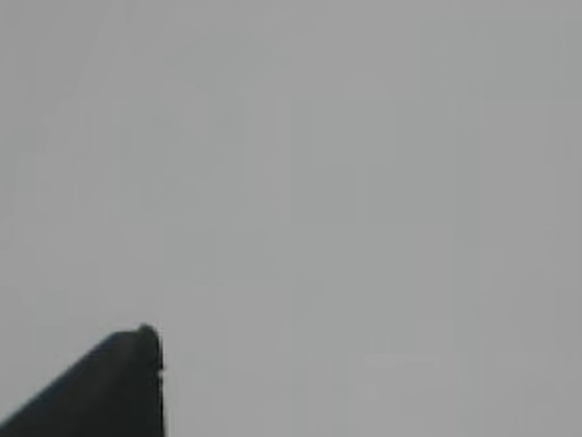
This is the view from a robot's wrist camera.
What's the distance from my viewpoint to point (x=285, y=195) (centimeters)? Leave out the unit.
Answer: 45.9
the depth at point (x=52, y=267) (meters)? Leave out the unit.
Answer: 0.507
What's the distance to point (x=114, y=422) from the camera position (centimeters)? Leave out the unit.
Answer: 10.3
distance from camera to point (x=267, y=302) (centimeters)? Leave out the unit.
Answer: 48.6
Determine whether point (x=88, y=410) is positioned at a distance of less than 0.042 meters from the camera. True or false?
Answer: False.
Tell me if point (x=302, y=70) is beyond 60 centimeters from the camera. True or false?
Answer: False.
